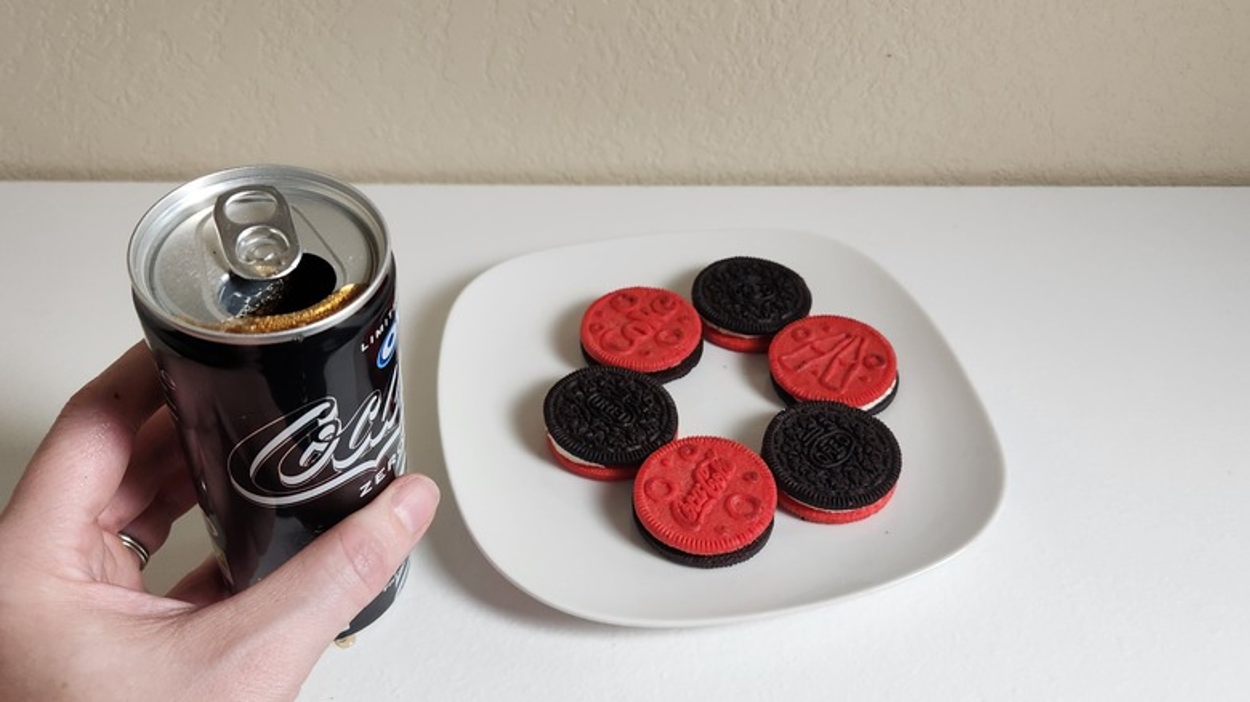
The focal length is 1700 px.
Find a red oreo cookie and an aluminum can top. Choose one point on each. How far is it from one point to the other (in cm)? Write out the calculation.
Red oreo cookie: at (705, 502), depth ≈ 49.6 cm
Aluminum can top: at (257, 255), depth ≈ 39.8 cm
Difference across the image ≈ 12.8 cm
Depth difference = 49.6 - 39.8 = 9.8 cm
Straight-line distance = √(difference across the image² + depth difference²) = √(12.8² + 9.8²) = 16.1 cm
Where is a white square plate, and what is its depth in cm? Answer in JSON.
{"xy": [712, 398], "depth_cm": 54.9}
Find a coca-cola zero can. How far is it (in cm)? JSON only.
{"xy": [276, 356], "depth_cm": 38.4}
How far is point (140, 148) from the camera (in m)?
0.620
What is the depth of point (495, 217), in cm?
62.1
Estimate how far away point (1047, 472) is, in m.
0.532
